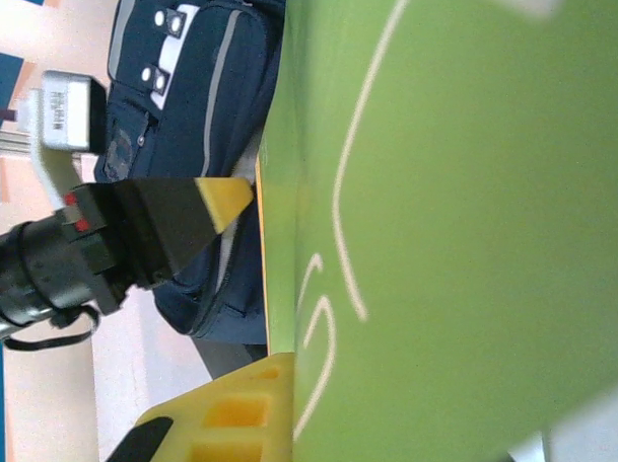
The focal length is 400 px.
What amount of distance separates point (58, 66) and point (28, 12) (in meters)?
0.114

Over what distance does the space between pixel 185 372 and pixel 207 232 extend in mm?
311

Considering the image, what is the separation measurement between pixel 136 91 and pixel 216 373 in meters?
0.323

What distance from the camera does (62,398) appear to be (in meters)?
0.749

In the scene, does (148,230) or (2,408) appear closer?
(148,230)

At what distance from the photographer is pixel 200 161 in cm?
34.0

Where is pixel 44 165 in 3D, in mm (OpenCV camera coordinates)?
(-142, -35, 210)

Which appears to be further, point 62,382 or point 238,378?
point 62,382

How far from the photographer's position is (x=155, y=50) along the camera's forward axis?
1.393ft

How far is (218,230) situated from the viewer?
0.239 metres

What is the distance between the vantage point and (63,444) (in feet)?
2.409

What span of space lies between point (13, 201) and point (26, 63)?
1.003 feet

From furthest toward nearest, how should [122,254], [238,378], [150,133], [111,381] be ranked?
[111,381] → [150,133] → [122,254] → [238,378]

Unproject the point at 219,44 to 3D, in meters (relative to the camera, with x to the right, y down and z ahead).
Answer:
(-0.075, -0.156, 0.330)

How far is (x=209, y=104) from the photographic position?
1.095 ft

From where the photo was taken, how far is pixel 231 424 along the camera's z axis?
73mm

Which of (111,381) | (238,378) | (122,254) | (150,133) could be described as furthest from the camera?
(111,381)

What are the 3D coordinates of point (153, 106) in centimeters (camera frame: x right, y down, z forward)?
(-16.7, -13.4, 42.4)

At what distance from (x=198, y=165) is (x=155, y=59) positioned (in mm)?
168

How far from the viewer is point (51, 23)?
535 mm

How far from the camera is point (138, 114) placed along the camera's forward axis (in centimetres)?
45.1

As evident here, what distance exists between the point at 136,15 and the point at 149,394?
0.491 meters

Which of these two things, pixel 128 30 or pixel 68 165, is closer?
pixel 68 165
